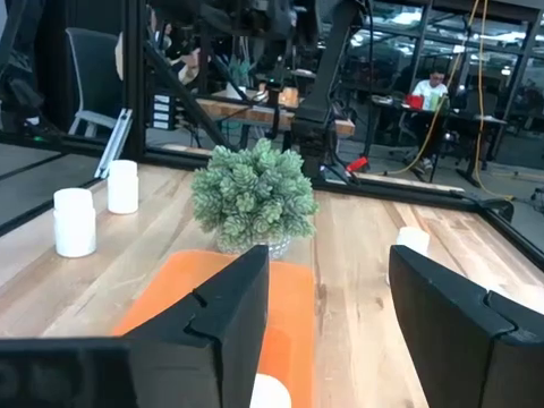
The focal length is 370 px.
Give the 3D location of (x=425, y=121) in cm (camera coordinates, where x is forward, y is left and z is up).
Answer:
(383.1, -165.1, 88.2)

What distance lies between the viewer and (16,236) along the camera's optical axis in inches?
18.24

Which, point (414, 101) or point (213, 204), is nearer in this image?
point (213, 204)

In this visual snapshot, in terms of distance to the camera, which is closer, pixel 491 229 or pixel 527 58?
pixel 491 229

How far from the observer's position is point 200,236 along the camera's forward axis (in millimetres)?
516

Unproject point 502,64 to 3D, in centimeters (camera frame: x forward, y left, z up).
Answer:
(395.7, -262.1, 159.2)

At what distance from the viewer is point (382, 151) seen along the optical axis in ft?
13.423

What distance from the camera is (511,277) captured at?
1.651 ft

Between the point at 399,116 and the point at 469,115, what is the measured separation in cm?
72.5

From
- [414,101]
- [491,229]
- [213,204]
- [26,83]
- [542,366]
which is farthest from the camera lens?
[414,101]

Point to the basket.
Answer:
[275, 246]

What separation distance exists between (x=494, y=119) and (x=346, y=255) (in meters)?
4.218

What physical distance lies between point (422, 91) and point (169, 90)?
3.455 metres

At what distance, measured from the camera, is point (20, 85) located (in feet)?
2.512

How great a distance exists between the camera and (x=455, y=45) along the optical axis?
12.706 ft

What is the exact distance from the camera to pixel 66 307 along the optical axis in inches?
14.00

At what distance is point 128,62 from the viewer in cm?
71.6

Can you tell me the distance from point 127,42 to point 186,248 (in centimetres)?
44.9
